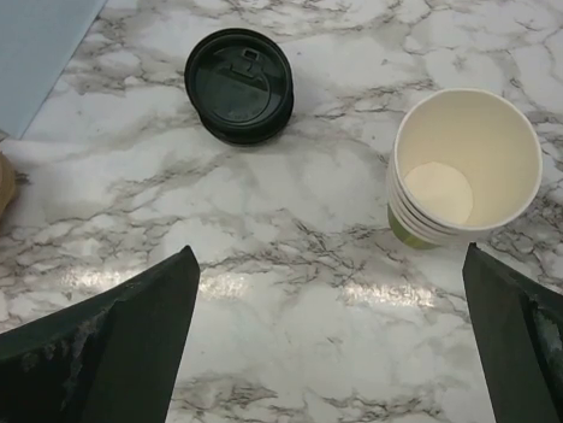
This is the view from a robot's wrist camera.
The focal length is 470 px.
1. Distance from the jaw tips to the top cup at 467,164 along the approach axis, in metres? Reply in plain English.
Along where the gripper points, the separation between its tips and the top cup at 467,164 is 0.173 metres.
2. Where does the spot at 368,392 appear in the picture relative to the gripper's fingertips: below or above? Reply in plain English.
The spot at 368,392 appears below the gripper's fingertips in the picture.
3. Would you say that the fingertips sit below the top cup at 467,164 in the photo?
Yes.
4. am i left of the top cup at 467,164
yes
